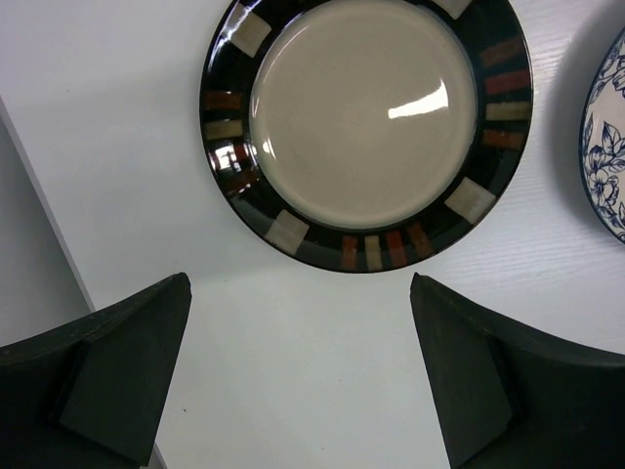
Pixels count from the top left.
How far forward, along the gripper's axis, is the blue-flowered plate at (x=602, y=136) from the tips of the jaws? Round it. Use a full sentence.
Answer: Ignoring sideways offset, the blue-flowered plate at (x=602, y=136) is ahead of the fingertips along the approach axis by 6 inches.
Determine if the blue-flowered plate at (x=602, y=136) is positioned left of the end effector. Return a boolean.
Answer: false
